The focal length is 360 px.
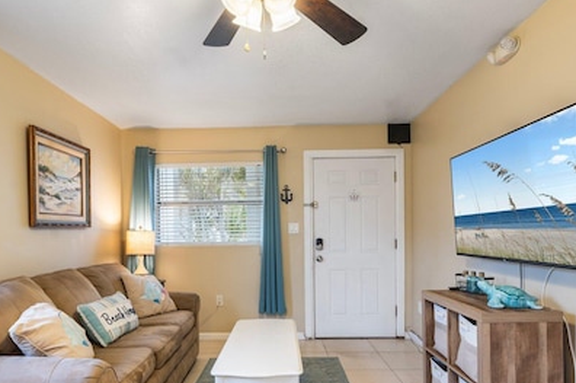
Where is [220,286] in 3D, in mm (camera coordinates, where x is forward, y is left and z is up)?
(3807, 753, -1060)

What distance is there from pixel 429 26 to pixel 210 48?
1292mm

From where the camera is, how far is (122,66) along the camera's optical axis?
8.19 ft

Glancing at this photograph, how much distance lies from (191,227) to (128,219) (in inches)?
26.7

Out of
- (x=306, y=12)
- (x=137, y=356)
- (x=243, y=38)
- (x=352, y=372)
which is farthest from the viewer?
(x=352, y=372)

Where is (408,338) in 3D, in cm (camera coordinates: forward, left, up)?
(372, -128, -159)

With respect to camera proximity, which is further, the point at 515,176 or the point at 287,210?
the point at 287,210

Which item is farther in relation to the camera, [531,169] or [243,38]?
[243,38]

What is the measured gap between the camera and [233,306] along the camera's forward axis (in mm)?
3777

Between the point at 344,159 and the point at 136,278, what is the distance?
7.96ft

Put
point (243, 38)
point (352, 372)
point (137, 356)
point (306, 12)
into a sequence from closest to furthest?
point (306, 12) → point (137, 356) → point (243, 38) → point (352, 372)

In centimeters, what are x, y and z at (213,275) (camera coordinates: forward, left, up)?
(382, 83, -95)

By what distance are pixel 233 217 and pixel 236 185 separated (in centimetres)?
36

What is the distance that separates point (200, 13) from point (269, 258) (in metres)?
2.44

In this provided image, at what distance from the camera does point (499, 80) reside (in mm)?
2383

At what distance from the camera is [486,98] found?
2525 millimetres

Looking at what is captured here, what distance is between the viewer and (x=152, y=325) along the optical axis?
2.57 meters

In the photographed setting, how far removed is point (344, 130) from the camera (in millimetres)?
4003

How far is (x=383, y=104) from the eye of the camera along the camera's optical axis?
340 centimetres

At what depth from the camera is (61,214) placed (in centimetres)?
271

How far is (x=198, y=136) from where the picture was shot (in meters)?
3.96

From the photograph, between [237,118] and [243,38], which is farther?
[237,118]

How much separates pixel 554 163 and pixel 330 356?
2.43m
